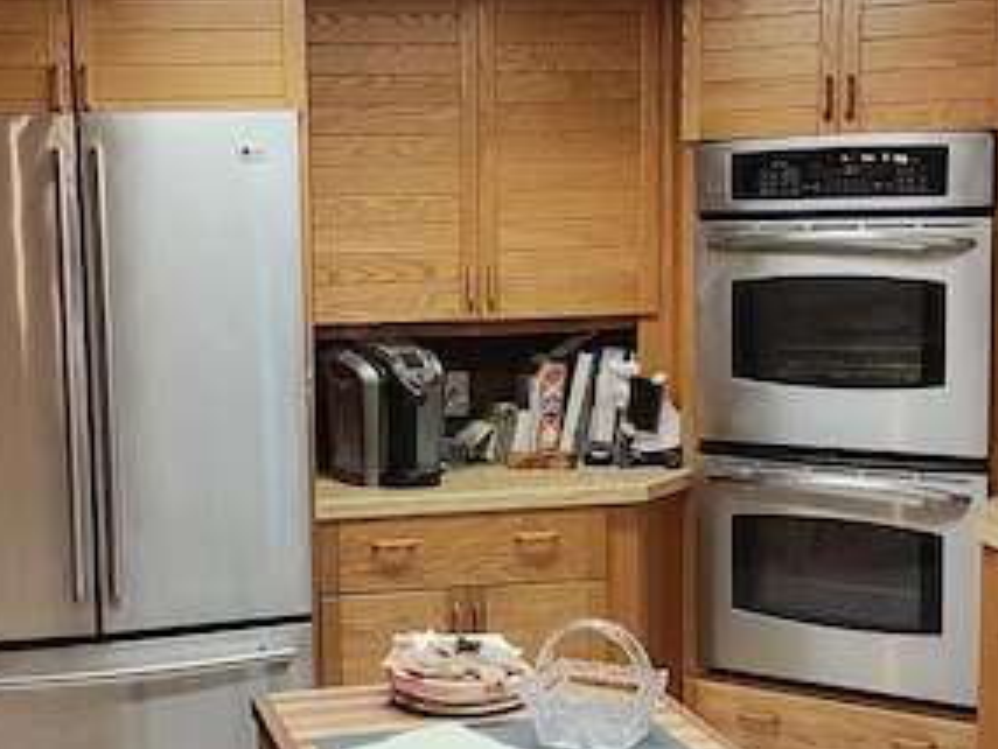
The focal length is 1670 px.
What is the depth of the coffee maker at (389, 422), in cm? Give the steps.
Opposite edges: (381, 341), (381, 487)
True span ≈ 35.5 cm
Span in the image = 487 - 341 = 146 px
Distance from the camera = focal length · true span / span in the image = 1670 · 35.5 / 146 = 406.1 cm
